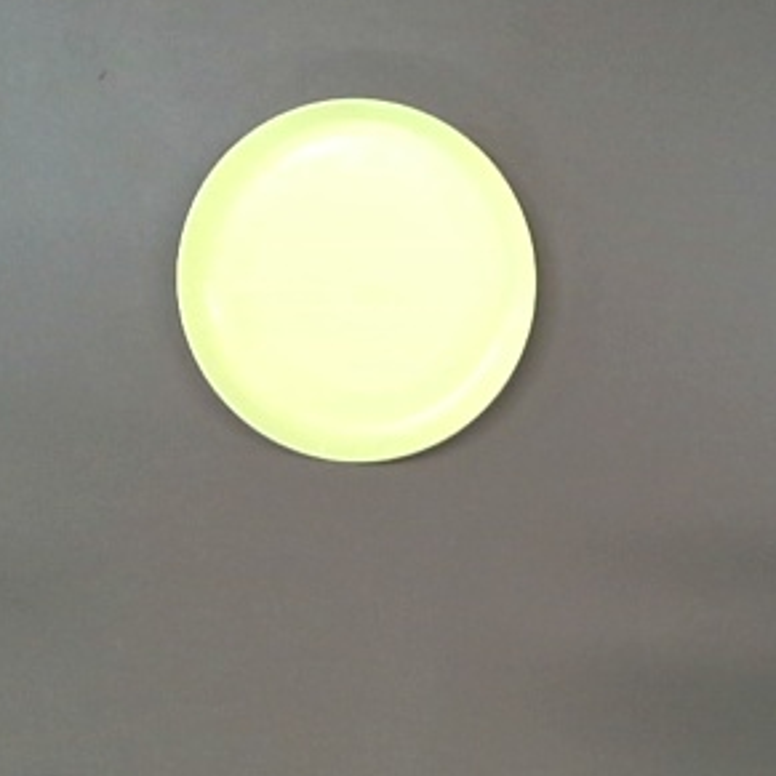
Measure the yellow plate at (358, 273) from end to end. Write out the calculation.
Real size ≈ 18.4 cm
Edges: (356, 100), (356, 460)
Size in pixels = 460 − 100 = 360 px
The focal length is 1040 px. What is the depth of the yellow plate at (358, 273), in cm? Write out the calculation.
Distance = focal length × real size ÷ size in pixels = 1040 × 18.4 ÷ 360 = 53.2 cm
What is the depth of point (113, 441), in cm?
55.8
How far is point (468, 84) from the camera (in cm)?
52.9
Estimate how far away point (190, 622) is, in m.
0.569
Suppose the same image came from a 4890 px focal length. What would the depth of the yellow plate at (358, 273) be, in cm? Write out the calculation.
Distance = focal length × real size ÷ size in pixels = 4890 × 18.4 ÷ 360 = 249.9 cm
